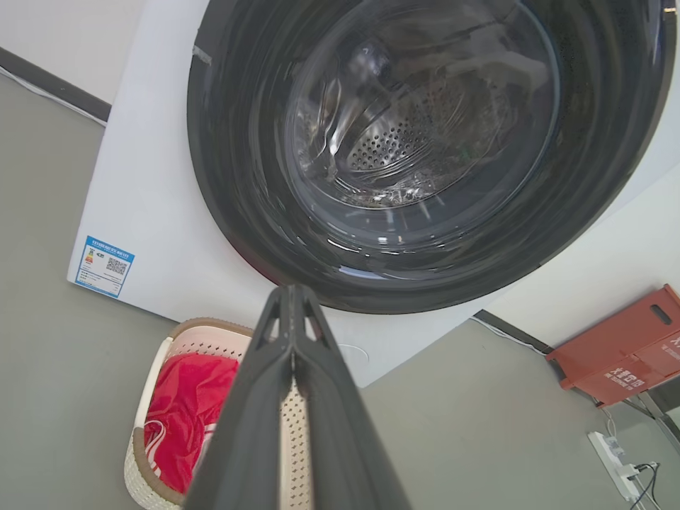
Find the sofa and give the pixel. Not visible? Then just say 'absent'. absent
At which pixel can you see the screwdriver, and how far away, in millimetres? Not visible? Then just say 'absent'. absent
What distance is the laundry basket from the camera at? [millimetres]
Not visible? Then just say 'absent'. From the lens, the laundry basket is about 294 millimetres away.
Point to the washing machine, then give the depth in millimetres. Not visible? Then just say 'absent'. (156, 178), 389 millimetres
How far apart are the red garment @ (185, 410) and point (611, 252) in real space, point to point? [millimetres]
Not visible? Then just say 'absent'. The segment joining the red garment @ (185, 410) and point (611, 252) has a length of 1294 millimetres.
